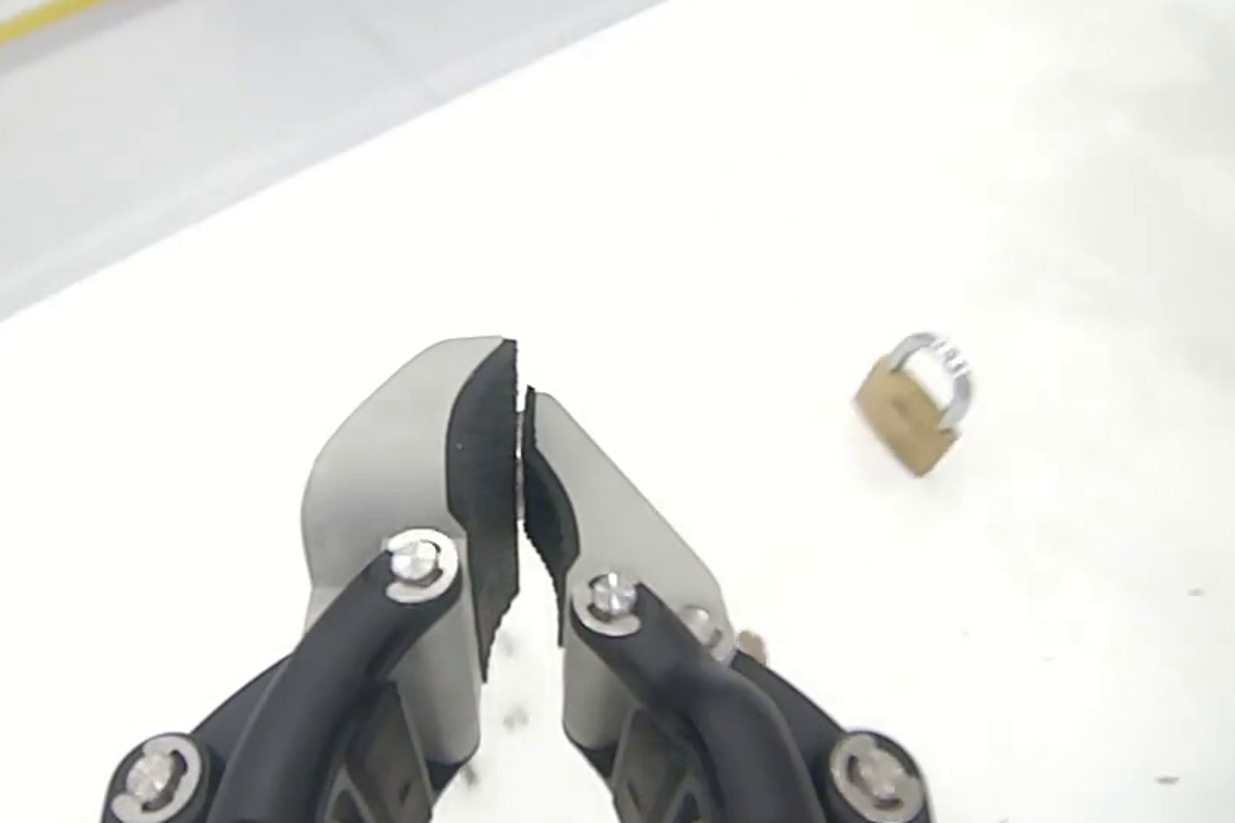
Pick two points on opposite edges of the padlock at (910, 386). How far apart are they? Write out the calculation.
True size ≈ 4.3 cm
Edge pixels: (881, 357), (959, 435)
Apparent size = √((959 − 881)² + (435 − 357)²) = 110 px
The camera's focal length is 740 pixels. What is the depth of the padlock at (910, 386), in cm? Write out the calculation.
Depth = focal length × true size / apparent size = 740 × 4.3 / 110 = 28.9 cm
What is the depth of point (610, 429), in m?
0.336
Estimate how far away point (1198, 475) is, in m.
0.312
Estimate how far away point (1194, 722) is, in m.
0.262
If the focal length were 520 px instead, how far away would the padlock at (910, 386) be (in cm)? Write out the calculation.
Depth = focal length × true size / apparent size = 520 × 4.3 / 110 = 20.3 cm
